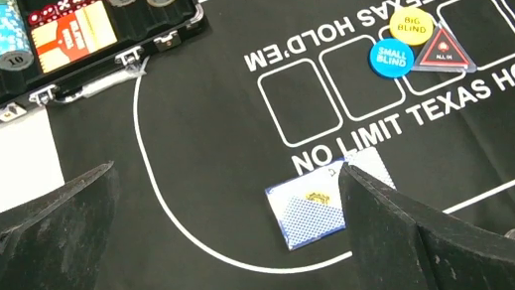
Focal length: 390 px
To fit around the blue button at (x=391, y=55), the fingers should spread 0.050 m.
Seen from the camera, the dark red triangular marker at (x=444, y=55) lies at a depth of 0.449 m.
